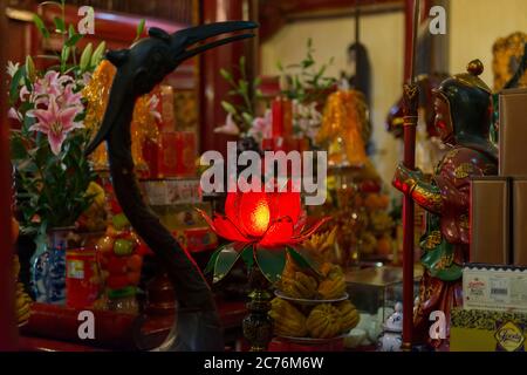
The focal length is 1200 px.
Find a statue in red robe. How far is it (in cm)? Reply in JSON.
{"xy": [450, 191], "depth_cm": 279.6}
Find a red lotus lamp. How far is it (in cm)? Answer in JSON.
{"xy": [260, 249], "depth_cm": 250.4}
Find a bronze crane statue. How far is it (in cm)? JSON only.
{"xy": [125, 185], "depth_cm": 205.6}
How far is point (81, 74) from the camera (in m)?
3.534
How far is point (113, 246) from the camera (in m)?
3.260
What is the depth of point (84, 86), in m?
3.482
